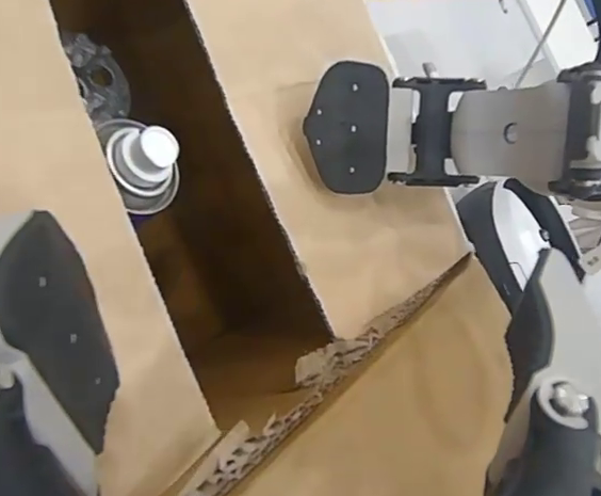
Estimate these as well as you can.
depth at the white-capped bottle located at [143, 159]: 0.20 m.
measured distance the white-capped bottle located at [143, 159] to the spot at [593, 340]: 0.16 m.
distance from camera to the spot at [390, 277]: 0.25 m.
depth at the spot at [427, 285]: 0.26 m.
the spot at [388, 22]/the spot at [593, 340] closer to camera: The spot at [593, 340].
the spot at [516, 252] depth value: 1.80 m.
